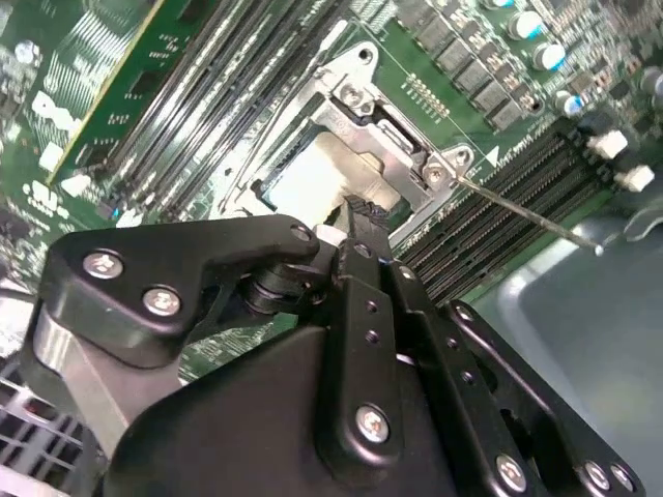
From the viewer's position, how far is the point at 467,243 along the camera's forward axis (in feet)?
0.611

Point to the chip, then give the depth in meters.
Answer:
[316,175], 0.165 meters

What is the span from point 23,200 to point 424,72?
7.04 inches

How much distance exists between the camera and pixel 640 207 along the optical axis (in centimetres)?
16.5

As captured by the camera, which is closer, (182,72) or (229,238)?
(229,238)

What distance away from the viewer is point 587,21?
0.144m

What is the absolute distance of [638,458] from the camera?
0.120 m

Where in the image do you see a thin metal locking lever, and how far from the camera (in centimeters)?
(528, 214), 17.9 centimeters

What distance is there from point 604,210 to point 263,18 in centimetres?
16.1

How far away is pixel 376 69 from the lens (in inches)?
6.00

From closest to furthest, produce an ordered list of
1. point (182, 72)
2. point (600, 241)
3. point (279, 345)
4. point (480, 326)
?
point (279, 345) < point (480, 326) < point (182, 72) < point (600, 241)

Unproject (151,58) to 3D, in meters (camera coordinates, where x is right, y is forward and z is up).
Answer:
(-0.057, 0.131, 0.061)

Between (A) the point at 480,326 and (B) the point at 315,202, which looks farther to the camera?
(B) the point at 315,202

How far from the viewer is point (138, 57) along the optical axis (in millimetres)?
124

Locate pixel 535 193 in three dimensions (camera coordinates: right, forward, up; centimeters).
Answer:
(8.8, 17.4, 2.3)

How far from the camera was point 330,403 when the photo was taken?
6.4 centimetres

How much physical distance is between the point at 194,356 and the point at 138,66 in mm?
153

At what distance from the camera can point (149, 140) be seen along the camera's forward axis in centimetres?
16.3

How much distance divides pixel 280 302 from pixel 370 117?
86 millimetres
